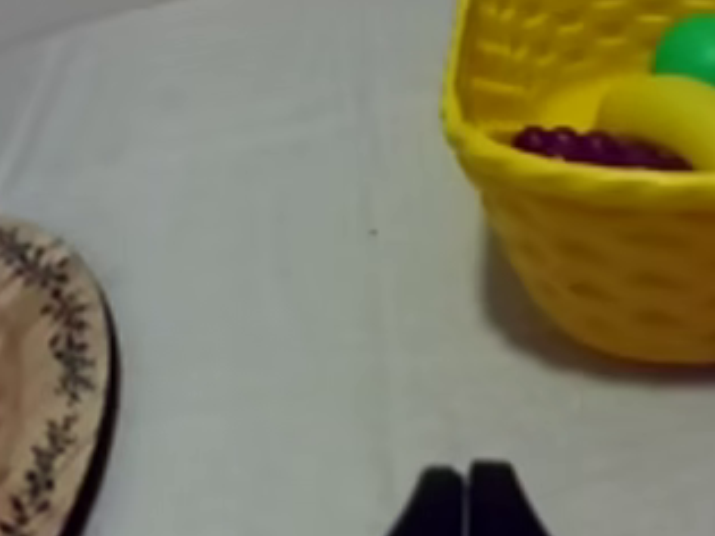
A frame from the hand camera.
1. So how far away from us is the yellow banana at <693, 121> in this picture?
Looks like 317 mm.
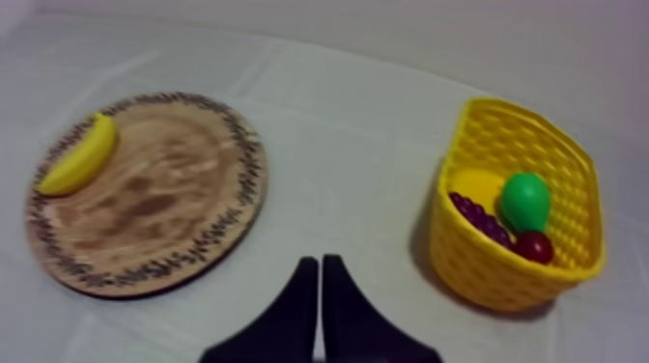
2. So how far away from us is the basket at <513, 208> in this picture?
Looks like 387 mm.
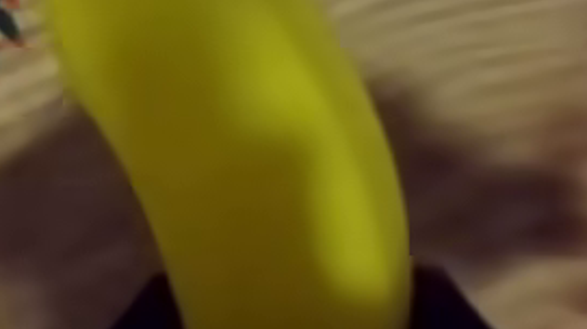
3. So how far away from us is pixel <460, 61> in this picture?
Looks like 196 mm.
